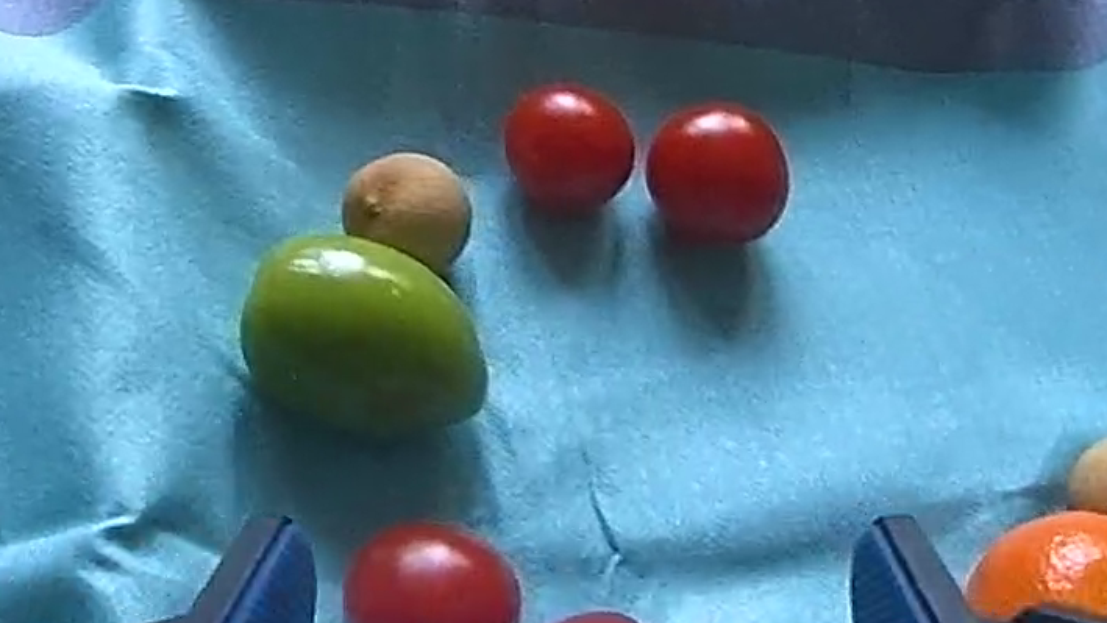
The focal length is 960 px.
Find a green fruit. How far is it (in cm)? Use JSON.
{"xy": [353, 333], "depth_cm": 15.5}
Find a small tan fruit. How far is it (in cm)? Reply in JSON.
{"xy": [405, 200], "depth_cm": 18.0}
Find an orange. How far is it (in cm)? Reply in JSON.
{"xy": [1073, 559], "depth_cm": 15.0}
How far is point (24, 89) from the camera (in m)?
0.159
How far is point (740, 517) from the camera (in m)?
0.179
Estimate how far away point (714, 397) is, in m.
0.195
